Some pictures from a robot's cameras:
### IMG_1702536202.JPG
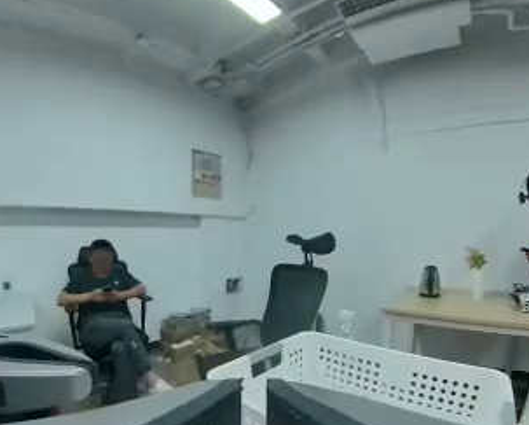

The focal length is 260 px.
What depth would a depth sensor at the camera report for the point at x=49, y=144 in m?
about 1.9 m
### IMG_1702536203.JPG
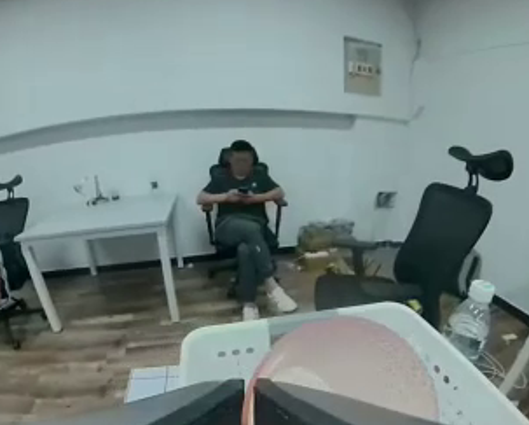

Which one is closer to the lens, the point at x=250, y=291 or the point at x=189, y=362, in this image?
the point at x=189, y=362
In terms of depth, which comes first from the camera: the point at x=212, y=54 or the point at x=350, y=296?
the point at x=350, y=296
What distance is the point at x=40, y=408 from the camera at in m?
about 0.9 m
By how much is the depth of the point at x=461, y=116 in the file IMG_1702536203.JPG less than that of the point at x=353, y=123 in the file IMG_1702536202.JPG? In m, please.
0.6 m
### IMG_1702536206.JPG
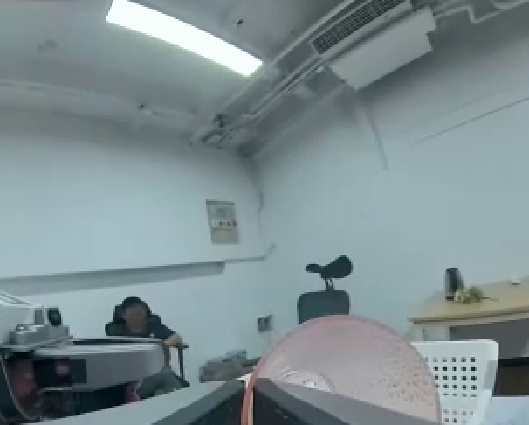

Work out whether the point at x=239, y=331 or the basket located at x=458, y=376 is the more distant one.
the point at x=239, y=331
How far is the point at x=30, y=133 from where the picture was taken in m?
about 2.0 m
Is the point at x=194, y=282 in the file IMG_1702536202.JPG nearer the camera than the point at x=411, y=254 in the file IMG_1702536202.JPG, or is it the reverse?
the point at x=411, y=254 in the file IMG_1702536202.JPG
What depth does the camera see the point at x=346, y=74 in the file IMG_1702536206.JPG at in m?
about 2.4 m
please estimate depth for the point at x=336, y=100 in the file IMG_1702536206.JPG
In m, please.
about 3.0 m
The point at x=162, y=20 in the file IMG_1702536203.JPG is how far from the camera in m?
about 2.0 m
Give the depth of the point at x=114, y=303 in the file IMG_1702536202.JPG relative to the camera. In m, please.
about 1.8 m
